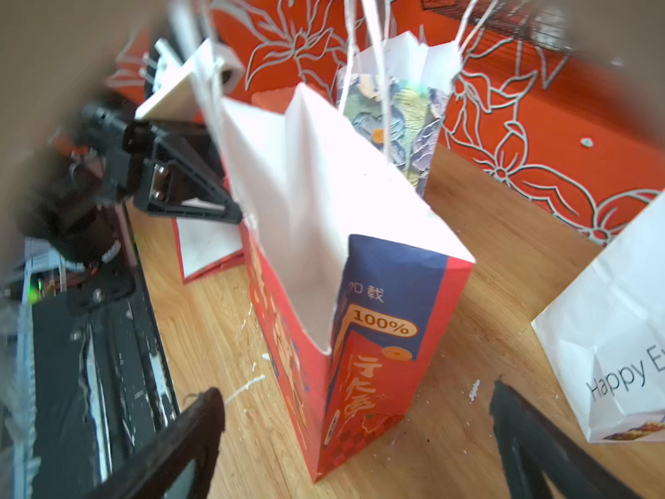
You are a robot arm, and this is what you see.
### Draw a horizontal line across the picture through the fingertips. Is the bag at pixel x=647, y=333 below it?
no

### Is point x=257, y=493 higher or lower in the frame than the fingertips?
lower

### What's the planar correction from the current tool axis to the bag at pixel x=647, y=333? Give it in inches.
10.8 inches right / 4.0 inches down

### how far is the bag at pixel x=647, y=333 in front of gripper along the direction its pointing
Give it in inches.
approximately 5.6 inches

